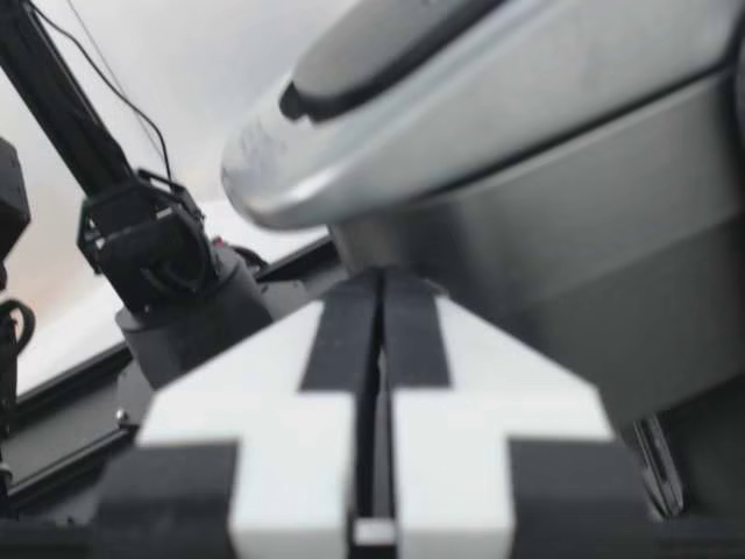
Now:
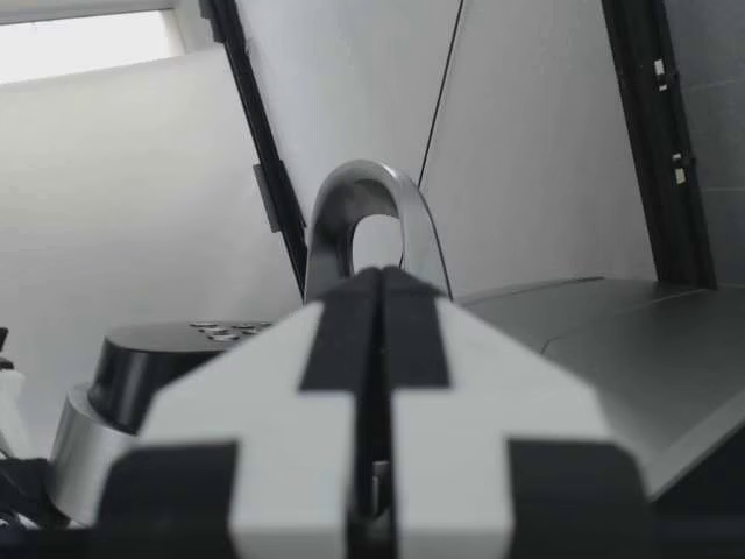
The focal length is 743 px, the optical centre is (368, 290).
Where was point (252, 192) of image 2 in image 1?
out of view
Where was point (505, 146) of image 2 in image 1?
out of view
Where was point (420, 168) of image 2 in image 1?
out of view
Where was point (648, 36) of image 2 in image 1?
out of view
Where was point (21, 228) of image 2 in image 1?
out of view
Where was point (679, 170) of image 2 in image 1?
out of view
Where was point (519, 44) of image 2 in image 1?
out of view
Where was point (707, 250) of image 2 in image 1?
out of view
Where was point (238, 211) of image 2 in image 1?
out of view
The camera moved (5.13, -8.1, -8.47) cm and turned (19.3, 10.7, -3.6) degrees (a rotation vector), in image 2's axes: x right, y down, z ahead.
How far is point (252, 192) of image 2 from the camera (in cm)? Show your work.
In image 1: out of view, so can't triangulate
Depth by eye ≈ 89.8 cm
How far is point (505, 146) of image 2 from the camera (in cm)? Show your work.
In image 1: out of view, so can't triangulate
Depth by eye ≈ 50.3 cm
